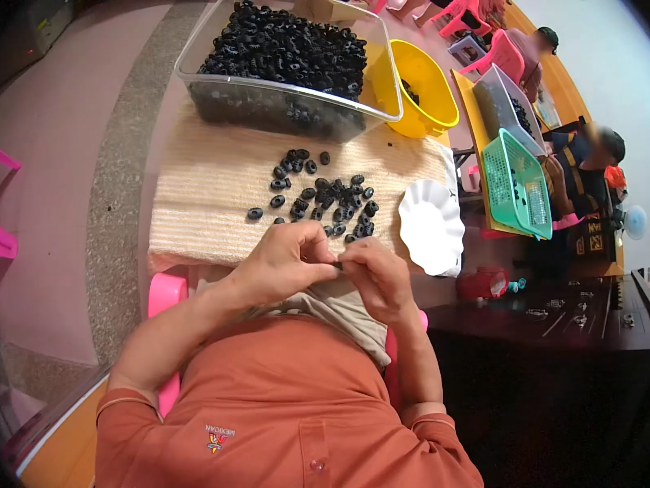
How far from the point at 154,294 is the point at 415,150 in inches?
21.67

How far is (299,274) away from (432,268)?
0.964ft

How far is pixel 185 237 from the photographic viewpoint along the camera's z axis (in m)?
0.313

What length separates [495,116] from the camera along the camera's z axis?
628 millimetres

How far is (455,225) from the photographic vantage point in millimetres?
498

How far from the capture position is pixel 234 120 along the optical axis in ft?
1.098

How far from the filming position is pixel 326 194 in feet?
1.283

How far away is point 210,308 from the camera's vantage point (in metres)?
0.242

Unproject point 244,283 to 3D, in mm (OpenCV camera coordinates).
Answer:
(-83, 41, 247)

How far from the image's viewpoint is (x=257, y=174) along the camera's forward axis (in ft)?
1.188

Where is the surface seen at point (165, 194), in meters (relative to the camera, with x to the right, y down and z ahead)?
(-0.235, -0.073, 0.309)

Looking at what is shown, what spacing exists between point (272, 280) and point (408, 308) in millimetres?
169

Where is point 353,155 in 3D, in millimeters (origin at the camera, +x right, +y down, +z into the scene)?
(52, -158, 428)

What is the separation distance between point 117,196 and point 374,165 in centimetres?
87.1

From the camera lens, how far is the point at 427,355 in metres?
0.329

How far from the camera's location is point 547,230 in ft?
2.117
